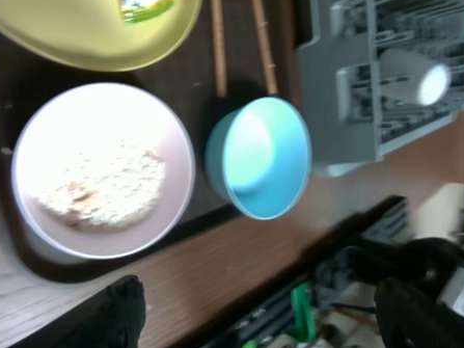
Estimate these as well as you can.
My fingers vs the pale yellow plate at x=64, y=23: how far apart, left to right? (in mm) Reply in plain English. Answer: 139 millimeters to the left to line up with the pale yellow plate at x=64, y=23.
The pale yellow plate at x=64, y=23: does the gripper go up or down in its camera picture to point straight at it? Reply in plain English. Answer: Move the hand up.
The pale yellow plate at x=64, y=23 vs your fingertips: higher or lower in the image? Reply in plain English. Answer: In the image, the pale yellow plate at x=64, y=23 appears higher than the fingertips.
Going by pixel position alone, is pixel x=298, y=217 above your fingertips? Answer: Yes.
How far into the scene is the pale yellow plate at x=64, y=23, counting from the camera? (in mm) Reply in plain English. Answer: Roughly 239 millimeters.
